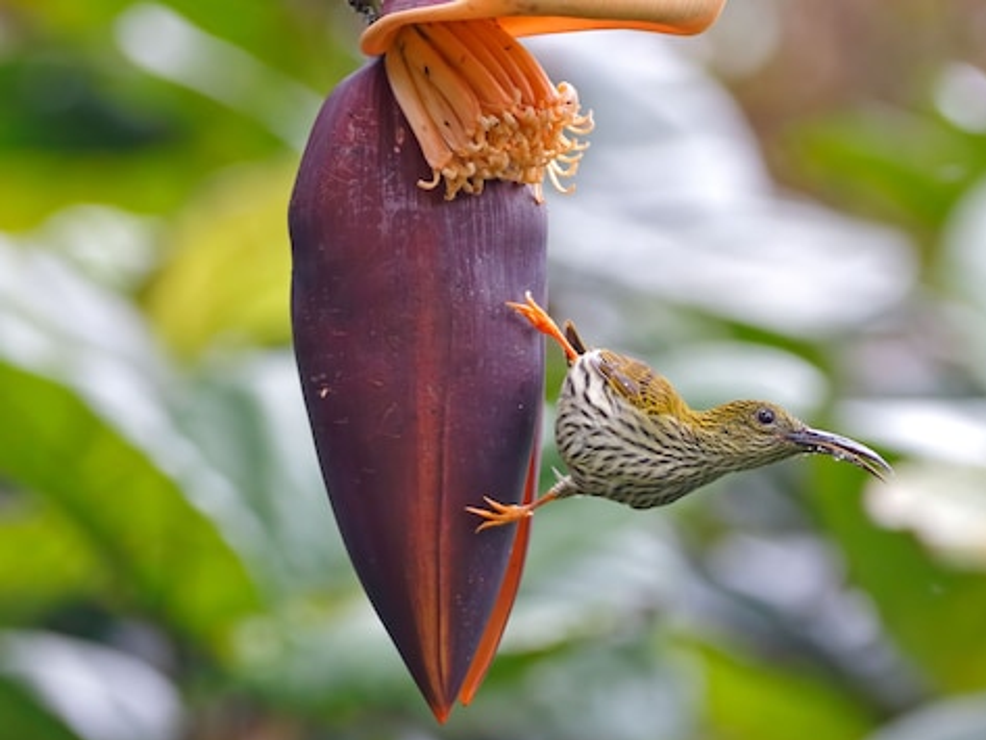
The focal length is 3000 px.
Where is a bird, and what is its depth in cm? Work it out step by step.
Position in the image: (655, 434)
Opposite edges: (555, 426), (889, 467)
Size in the image = √((889 − 555)² + (467 − 426)²) = 337 px
Physical size ≈ 12.8 cm
Depth = focal length × physical size ÷ size in the image = 3000 × 12.8 ÷ 337 = 113.9 cm
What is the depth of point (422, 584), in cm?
114.5
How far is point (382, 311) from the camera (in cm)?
113.4
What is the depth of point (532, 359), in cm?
117.0
